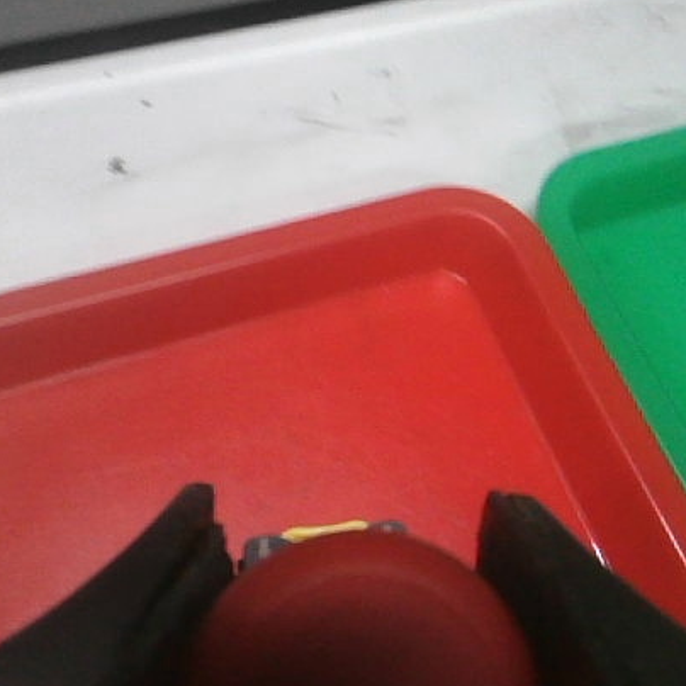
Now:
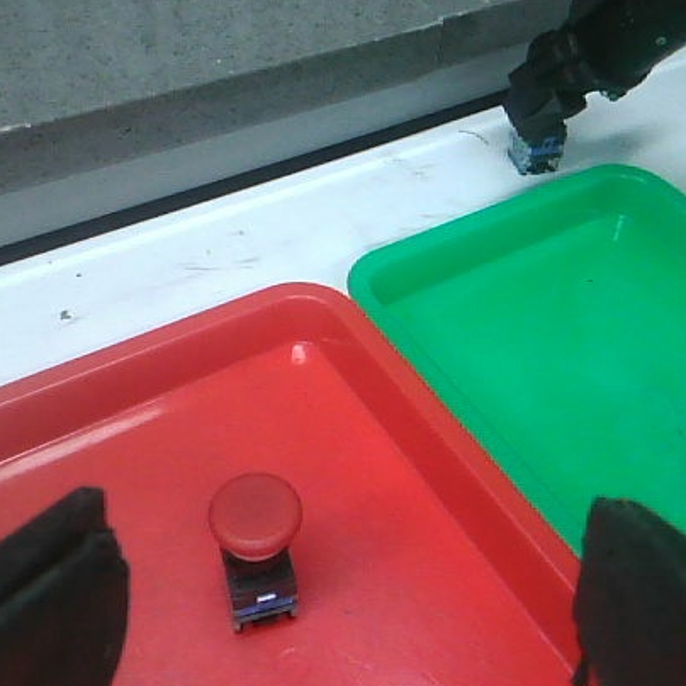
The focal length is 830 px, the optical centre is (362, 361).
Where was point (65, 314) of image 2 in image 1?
[118, 166]
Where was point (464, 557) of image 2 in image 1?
hidden
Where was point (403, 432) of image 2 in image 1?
[584, 467]
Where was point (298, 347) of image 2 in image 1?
[442, 279]
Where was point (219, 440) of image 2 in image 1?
[309, 418]
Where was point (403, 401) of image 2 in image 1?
[597, 426]
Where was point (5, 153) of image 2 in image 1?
out of view
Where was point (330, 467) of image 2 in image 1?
[463, 496]
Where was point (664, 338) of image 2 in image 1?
out of view
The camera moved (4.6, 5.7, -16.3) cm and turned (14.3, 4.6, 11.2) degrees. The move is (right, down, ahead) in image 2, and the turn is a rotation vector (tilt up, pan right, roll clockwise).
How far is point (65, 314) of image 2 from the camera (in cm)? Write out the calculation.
Match in image 1: (118, 166)
Lens distortion: small
Without the rotation = (118, 166) rotated by (-14.3, -4.6, -11.2) degrees = (36, 431)
Disparity in y = 431 - 314 = 117 px
Pixels from centre = 431 - 361 = 70 px
Depth = (focal length * move down - pixels from centre * move ahead) / disparity = (830 * 5.7 - 70 * (-16.3)) / 117 = (4731 - (-1141)) / 117 = 5872 / 117 = 50.2 cm
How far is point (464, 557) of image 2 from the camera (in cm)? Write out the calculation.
Match in image 1: hidden, so can't triangulate
Depth by eye ~ 40.7 cm
